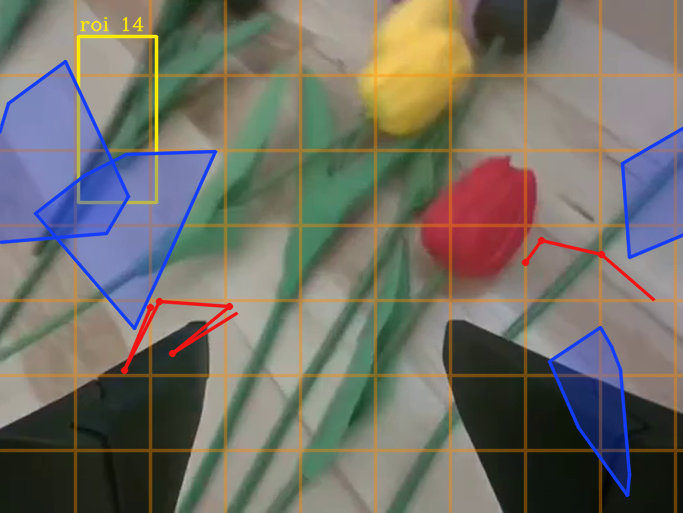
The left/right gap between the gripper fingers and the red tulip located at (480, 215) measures 58 mm right.
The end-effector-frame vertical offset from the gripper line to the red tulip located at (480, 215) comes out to 13 mm up.
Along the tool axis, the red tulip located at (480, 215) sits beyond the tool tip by 60 mm.
